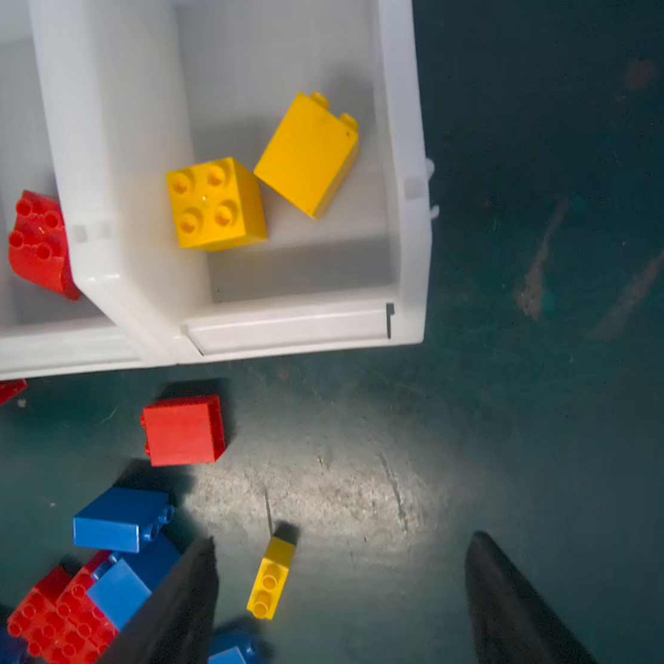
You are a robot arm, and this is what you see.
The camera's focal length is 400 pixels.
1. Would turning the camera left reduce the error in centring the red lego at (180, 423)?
yes
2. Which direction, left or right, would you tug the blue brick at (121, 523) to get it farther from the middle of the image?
left
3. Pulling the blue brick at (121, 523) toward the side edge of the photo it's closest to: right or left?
left
